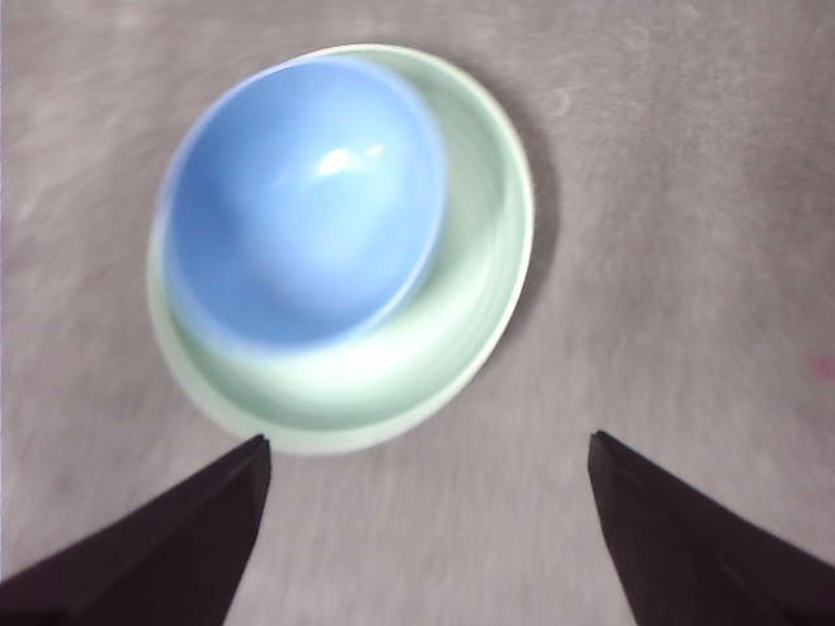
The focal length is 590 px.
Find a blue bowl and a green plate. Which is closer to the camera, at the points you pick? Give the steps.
Blue bowl: at (303, 196), depth ≈ 32.8 cm
Green plate: at (346, 397), depth ≈ 29.3 cm
Depths: 29.3 < 32.8
Closer: green plate
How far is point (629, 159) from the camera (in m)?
0.285
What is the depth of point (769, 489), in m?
0.241
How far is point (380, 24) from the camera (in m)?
0.340
